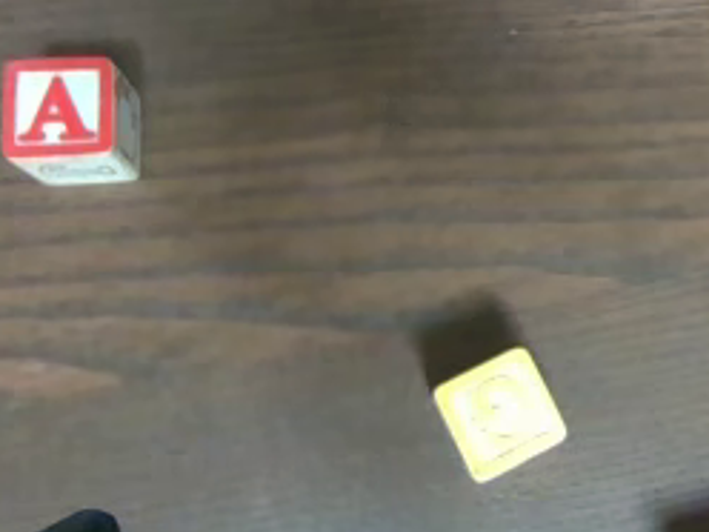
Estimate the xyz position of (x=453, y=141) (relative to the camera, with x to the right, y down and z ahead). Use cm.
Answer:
(3.4, -4.2, 31.5)

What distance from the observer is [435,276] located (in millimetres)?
307

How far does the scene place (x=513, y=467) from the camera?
0.969ft

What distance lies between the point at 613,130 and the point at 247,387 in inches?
5.82

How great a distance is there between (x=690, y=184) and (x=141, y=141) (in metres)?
0.183

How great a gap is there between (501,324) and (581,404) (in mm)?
37

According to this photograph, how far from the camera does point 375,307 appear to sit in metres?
0.307

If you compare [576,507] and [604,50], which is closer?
[576,507]

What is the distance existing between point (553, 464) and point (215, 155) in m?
0.148

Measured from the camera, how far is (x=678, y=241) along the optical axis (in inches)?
11.97

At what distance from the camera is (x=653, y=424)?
0.967ft

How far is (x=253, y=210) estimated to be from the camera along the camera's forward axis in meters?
0.315

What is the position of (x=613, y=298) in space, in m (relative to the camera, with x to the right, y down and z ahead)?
(0.086, 0.011, 0.302)

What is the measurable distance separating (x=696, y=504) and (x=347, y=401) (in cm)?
11.8

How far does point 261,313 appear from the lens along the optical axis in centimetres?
30.9

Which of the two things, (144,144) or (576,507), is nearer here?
(576,507)

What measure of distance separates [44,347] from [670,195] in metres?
0.205

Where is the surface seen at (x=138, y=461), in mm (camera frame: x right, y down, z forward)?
(-62, 59, 303)

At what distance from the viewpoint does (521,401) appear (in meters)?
0.269

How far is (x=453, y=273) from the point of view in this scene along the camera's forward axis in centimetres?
30.7
